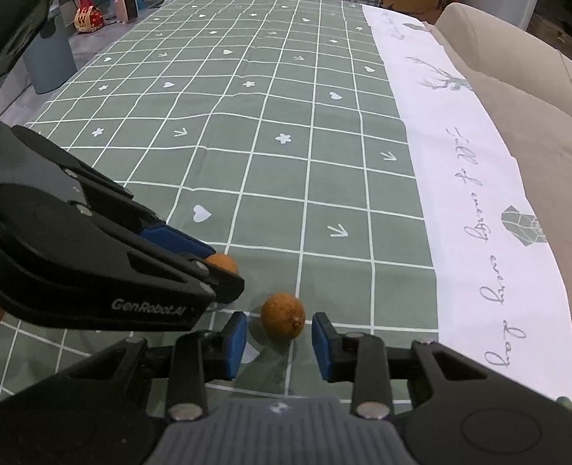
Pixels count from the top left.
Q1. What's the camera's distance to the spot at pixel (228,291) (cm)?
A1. 16.2cm

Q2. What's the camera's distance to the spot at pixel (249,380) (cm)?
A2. 16.5cm

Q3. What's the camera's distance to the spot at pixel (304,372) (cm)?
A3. 16.9cm

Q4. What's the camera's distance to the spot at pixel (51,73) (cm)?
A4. 105.0cm

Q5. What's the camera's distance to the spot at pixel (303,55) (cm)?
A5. 39.2cm

